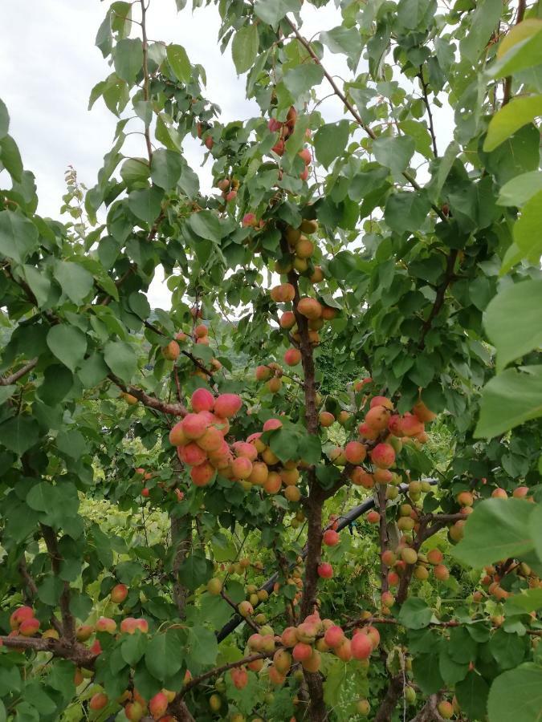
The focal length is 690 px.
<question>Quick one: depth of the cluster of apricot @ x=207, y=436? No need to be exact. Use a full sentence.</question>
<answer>Relative to the camera, the cluster of apricot @ x=207, y=436 sits at a depth of 1.07 m.</answer>
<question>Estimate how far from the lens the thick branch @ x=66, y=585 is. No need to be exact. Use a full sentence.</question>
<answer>The thick branch @ x=66, y=585 appears at a camera distance of 1.24 m.</answer>
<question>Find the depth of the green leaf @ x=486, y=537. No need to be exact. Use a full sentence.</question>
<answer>The distance between the lens and the green leaf @ x=486, y=537 is 0.56 m.</answer>
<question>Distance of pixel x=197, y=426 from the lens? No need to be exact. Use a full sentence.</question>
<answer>From the viewpoint of this photo, pixel x=197, y=426 is 1.05 m away.</answer>
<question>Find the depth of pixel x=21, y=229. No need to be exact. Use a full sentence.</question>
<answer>Looking through the camera, pixel x=21, y=229 is about 0.84 m away.</answer>
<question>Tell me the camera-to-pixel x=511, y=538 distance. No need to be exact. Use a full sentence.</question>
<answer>The depth of pixel x=511, y=538 is 0.56 m.</answer>
